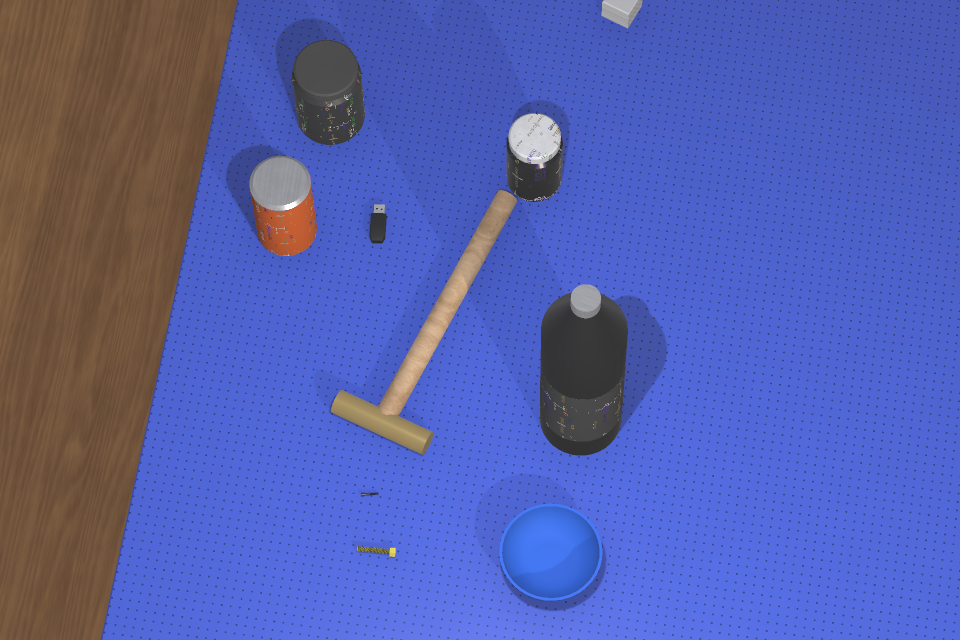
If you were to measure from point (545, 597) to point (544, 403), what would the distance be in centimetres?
20.3

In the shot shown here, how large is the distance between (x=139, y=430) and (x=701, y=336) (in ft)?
3.68

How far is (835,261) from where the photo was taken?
11.817ft

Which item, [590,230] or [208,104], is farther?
[208,104]

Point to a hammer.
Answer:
(427,341)

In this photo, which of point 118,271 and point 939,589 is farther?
point 118,271

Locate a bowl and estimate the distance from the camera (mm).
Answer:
(550, 552), 3463 mm

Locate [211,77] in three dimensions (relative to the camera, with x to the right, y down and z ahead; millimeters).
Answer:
(-381, -344, 4653)

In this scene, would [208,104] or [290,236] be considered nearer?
[290,236]

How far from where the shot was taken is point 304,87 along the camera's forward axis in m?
3.56

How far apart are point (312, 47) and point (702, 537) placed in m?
0.68

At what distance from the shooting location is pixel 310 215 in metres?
3.56

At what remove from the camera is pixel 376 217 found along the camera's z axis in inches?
142.46

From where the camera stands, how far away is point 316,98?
11.710 ft

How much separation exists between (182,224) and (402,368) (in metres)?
1.10

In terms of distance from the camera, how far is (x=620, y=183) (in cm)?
364.4

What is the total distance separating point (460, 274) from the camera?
357.2cm

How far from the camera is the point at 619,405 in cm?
344.7

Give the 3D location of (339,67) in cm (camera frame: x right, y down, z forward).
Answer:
(-15.3, -27.5, 357.5)
